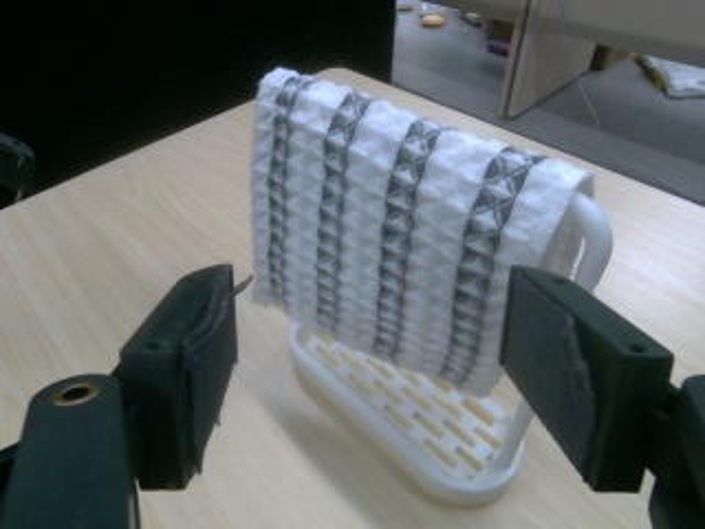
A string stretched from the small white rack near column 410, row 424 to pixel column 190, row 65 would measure 1.214 metres.
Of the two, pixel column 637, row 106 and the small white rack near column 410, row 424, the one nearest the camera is the small white rack near column 410, row 424.
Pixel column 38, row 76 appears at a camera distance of 0.969 metres.
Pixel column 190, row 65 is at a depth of 1.226 metres.
